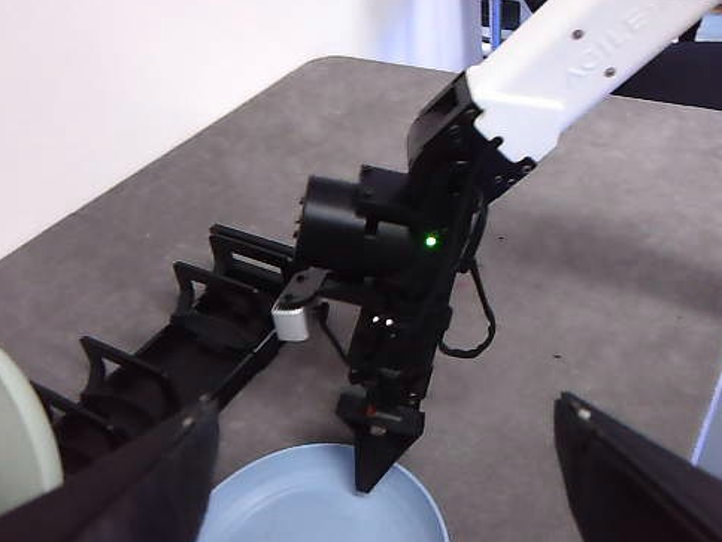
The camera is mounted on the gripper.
> How much distance separates the camera from the spot at pixel x=634, y=506?
Around 97mm
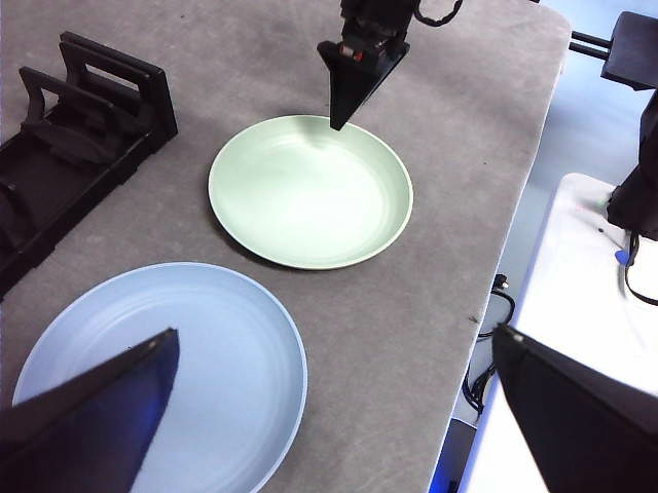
> How much distance separates the camera from the spot at pixel x=273, y=329?
Around 377mm
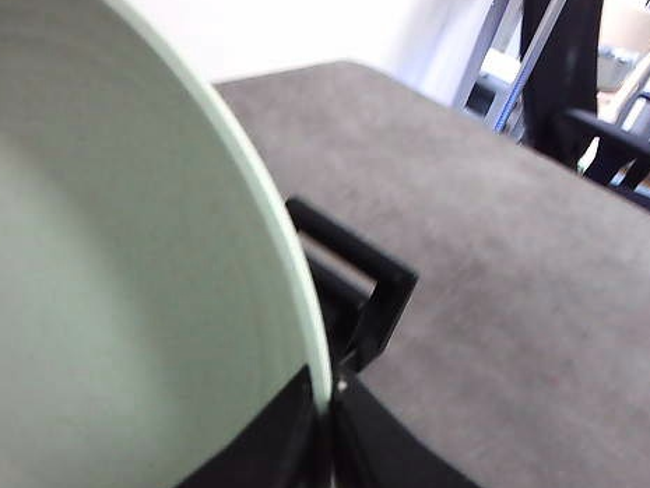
> How much distance separates the camera from the spot at pixel x=312, y=218?
Around 486mm
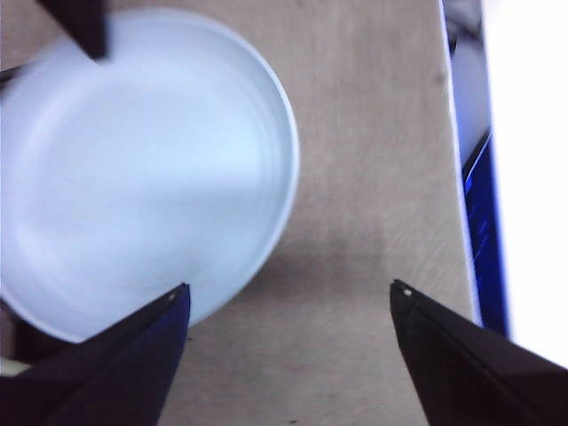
> How much distance separates the camera from the spot at pixel x=405, y=52?
Around 352mm
